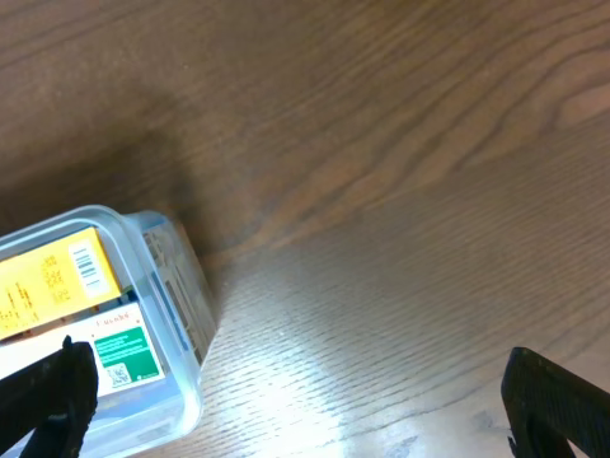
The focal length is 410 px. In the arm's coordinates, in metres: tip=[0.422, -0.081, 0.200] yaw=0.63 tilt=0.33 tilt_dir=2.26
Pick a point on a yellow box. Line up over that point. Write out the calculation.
Yellow box: pixel (55, 280)
Going straight down, the gripper lands at: (305, 246)
Error right in the picture ≈ -0.134 m
Error up in the picture ≈ -0.007 m
Picture right, in the arm's axes = (cos(yaw), sin(yaw)) = (cos(0.63), sin(0.63)) = (0.808, 0.589)
Picture up, in the arm's axes = (-sin(yaw), cos(yaw)) = (-0.589, 0.808)
Move = error right × picture right + error up × picture up = -0.134 × (0.808, 0.589) + (-0.007) × (-0.589, 0.808) = (-0.104, -0.085) m
Target = tip + move = (0.422, -0.081) + (-0.104, -0.085) = (0.318, -0.166) m
Length of the move = √((-0.104)² + (-0.085)²) = 0.134 m
Lined up before the move (within 0.02 m)? 0.134 ≥ 0.02, so no
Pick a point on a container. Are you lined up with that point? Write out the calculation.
Container: pixel (148, 414)
Going straight down, the gripper lands at: (305, 246)
Error right in the picture ≈ -0.098 m
Error up in the picture ≈ -0.099 m
Picture right, in the arm's axes = (cos(yaw), sin(yaw)) = (cos(0.63), sin(0.63)) = (0.808, 0.589)
Picture up, in the arm's axes = (-sin(yaw), cos(yaw)) = (-0.589, 0.808)
Move = error right × picture right + error up × picture up = -0.098 × (0.808, 0.589) + (-0.099) × (-0.589, 0.808) = (-0.021, -0.138) m
Target = tip + move = (0.422, -0.081) + (-0.021, -0.138) = (0.401, -0.219) m
Length of the move = √((-0.021)² + (-0.138)²) = 0.140 m
Lined up (within 0.02 m)? 0.140 ≥ 0.02, so no
